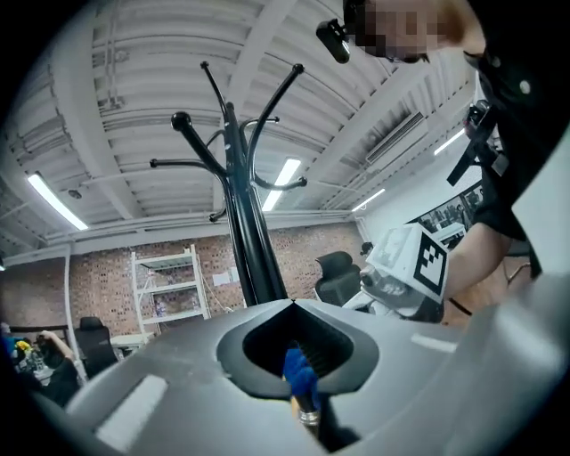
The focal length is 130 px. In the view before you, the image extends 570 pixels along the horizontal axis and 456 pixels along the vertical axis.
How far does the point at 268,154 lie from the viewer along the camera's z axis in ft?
6.331

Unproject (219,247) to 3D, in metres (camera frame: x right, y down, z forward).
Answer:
(-1.456, 0.299, 2.558)

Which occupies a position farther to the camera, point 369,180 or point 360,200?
point 360,200

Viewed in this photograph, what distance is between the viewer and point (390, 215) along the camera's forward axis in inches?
156.77

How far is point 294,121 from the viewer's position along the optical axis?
151.7cm

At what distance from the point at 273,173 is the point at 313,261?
2.420 m

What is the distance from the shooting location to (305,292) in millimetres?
3096

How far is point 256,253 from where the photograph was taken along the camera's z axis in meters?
0.158

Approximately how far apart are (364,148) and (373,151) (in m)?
0.222

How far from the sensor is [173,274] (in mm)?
1927

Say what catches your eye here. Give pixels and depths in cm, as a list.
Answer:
- black pole (251, 240): 16.2 cm

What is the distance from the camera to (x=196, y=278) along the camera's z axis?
162.0 centimetres

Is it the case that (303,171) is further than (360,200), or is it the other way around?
(360,200)

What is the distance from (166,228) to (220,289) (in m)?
1.609

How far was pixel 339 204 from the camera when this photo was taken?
413.7cm

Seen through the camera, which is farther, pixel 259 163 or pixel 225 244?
pixel 225 244

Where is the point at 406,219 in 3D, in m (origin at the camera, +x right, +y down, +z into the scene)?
(3.806, -0.433, 3.584)

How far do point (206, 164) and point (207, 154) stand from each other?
0.044 ft
